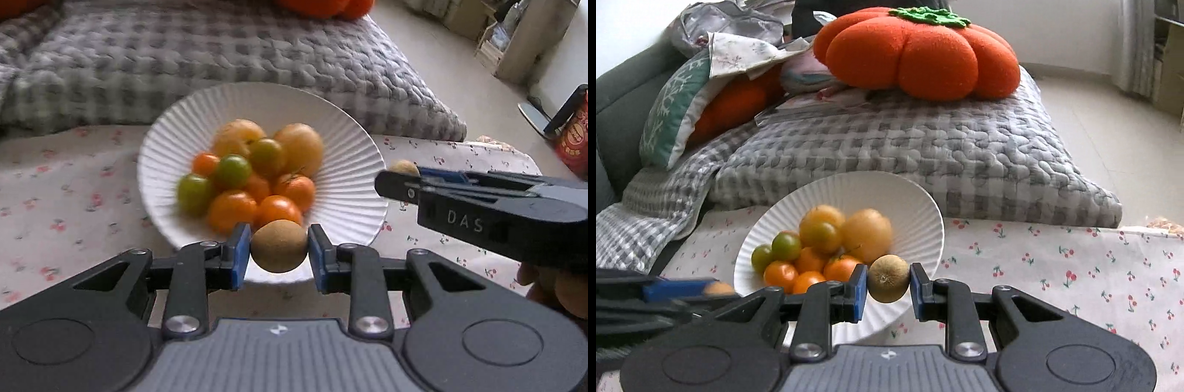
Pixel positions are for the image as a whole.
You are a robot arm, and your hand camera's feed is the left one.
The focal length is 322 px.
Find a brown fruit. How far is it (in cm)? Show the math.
Position in the image: (278, 246)
Endpoints: (279, 220), (279, 273)
Apparent size = 273 - 220 = 53 px
Actual size ≈ 2.5 cm
Depth = focal length · actual size / apparent size = 322 · 2.5 / 53 = 15.2 cm
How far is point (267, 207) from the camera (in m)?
0.230
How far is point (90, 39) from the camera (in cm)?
30.6
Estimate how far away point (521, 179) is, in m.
0.160
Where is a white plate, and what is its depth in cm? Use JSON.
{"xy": [363, 160], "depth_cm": 29.2}
